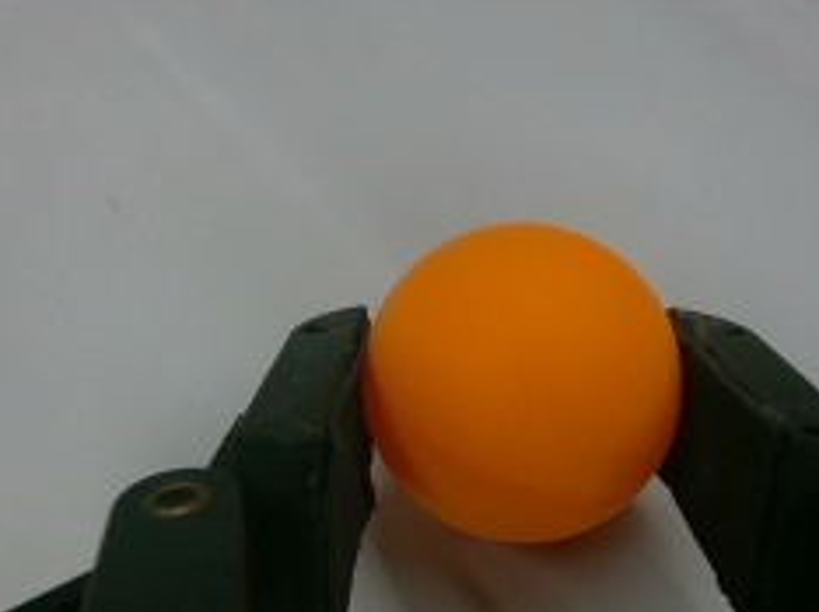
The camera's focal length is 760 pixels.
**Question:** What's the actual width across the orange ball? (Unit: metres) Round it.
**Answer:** 0.03 metres.

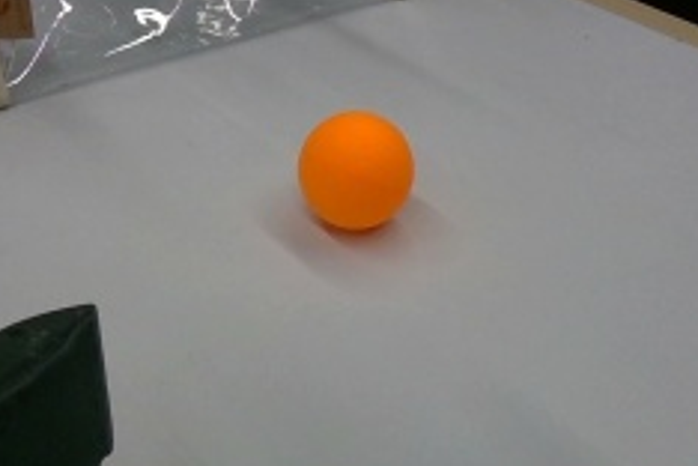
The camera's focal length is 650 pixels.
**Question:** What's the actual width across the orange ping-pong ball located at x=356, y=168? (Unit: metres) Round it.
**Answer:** 0.04 metres.

